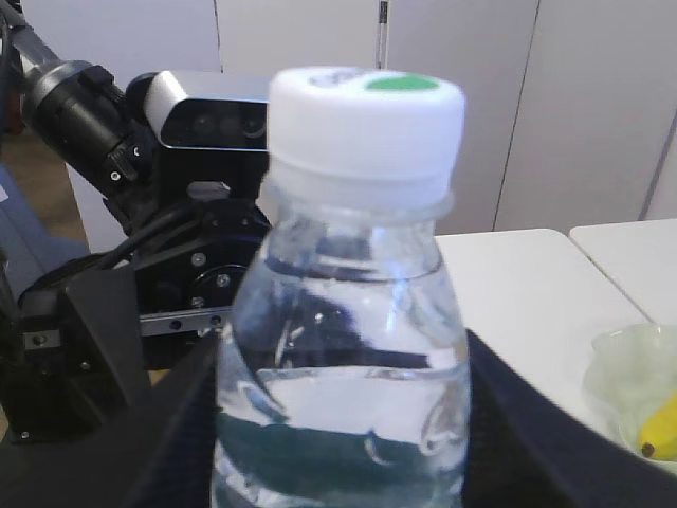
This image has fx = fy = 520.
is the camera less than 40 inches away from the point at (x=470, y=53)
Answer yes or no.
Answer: no
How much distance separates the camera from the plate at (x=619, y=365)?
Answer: 22.7 inches
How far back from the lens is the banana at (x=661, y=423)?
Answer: 19.6 inches
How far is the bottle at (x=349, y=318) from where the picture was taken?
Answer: 3.8 inches
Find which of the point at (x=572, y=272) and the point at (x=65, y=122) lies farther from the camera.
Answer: the point at (x=572, y=272)
